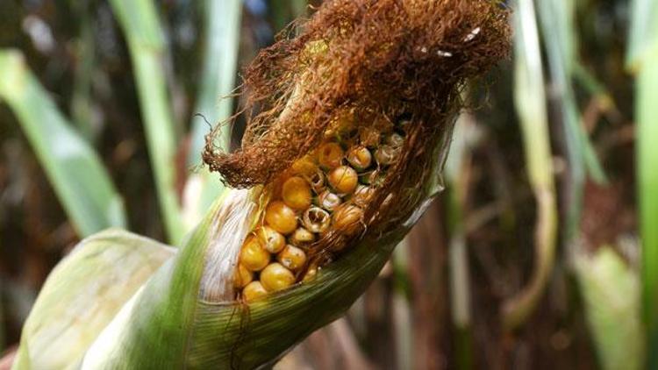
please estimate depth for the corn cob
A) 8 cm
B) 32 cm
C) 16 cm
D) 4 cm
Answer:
B
